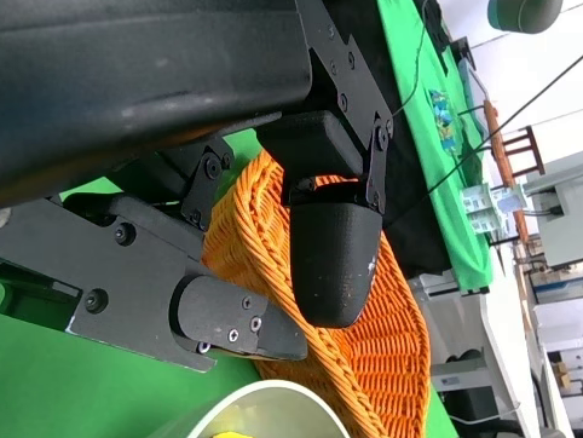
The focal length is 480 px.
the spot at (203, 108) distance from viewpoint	8 cm
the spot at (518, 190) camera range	94 cm
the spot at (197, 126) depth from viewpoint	8 cm
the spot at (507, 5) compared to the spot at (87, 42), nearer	the spot at (87, 42)
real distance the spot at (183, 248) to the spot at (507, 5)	143 cm
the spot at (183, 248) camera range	11 cm
